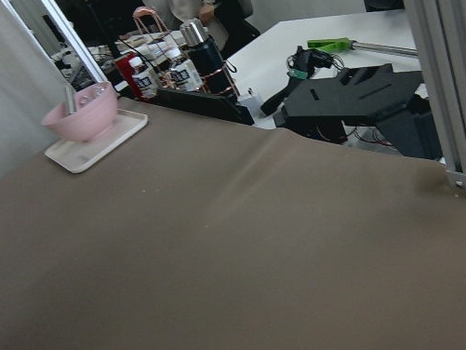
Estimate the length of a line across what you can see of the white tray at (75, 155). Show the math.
Actual span: about 25.7 cm
Opposite edges: (57, 162), (147, 116)
Apparent span = sqrt((147 - 57)^2 + (162 - 116)^2) = 101 px
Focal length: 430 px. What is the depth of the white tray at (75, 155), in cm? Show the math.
Distance from the camera = focal length * actual span / apparent span = 430 * 25.7 / 101 = 109.4 cm
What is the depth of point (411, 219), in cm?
46.2
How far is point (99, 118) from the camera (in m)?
1.093
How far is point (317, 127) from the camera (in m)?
0.713
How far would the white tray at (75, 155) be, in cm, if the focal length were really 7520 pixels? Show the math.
Distance from the camera = focal length * actual span / apparent span = 7520 * 25.7 / 101 = 1913.5 cm
